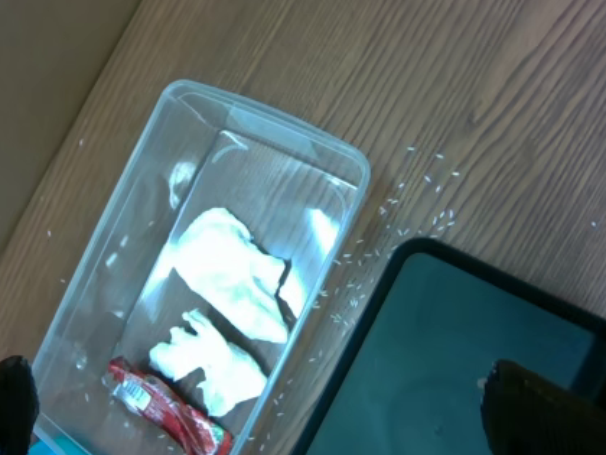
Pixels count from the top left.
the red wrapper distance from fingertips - 38.5 cm
